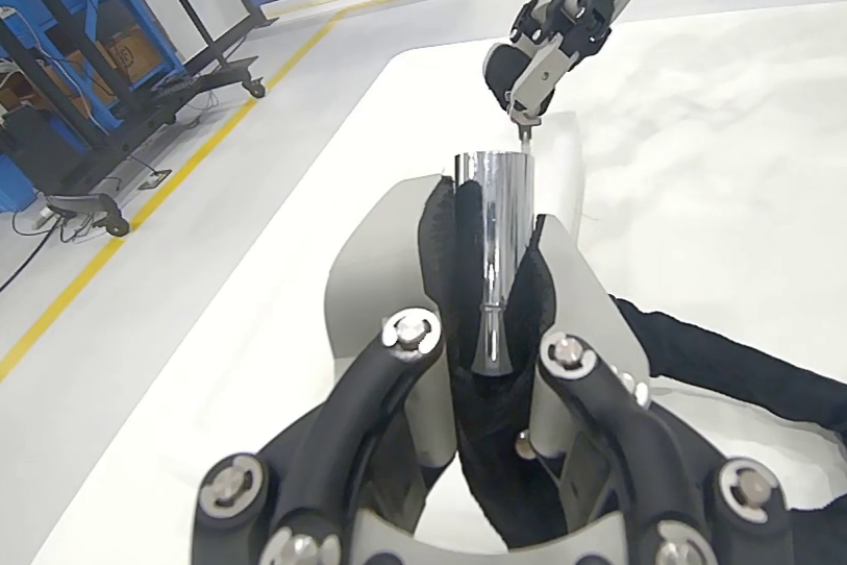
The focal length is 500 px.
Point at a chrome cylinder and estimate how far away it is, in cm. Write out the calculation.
Pixel: (493, 182)
Edges: (494, 151), (494, 375)
Size in pixels = 375 - 151 = 224 px
True size ~ 5.4 cm
Depth = focal length * true size / size in pixels = 500 * 5.4 / 224 = 12.1 cm
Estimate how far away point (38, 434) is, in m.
1.20
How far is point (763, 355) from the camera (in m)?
0.25
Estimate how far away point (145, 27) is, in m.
2.66
